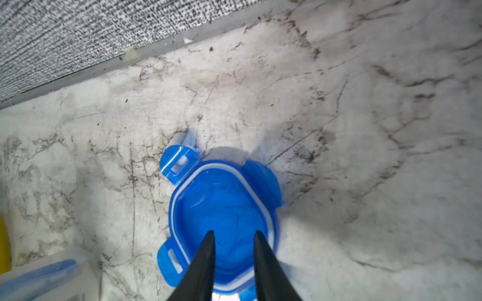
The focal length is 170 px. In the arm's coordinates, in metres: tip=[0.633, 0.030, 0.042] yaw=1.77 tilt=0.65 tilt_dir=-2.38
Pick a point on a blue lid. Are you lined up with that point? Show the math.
Blue lid: pixel (226, 197)
Where the gripper would land if it went straight down: (246, 230)
Gap right in the picture ≈ -0.013 m
Gap up in the picture ≈ 0.019 m
Picture right, in the arm's axes = (cos(yaw), sin(yaw)) = (cos(1.77), sin(1.77)) = (-0.198, 0.980)
Picture up, in the arm's axes = (-sin(yaw), cos(yaw)) = (-0.980, -0.198)
Move = gap right · picture right + gap up · picture up = -0.013 · (-0.198, 0.980) + 0.019 · (-0.980, -0.198) = (-0.016, -0.017) m
New position = tip + move = (0.633, 0.030) + (-0.016, -0.017) = (0.617, 0.013) m
Length of the move = √((-0.016)² + (-0.017)²) = 0.023 m
Lined up (within 0.02 m)? 0.023 ≥ 0.02, so no
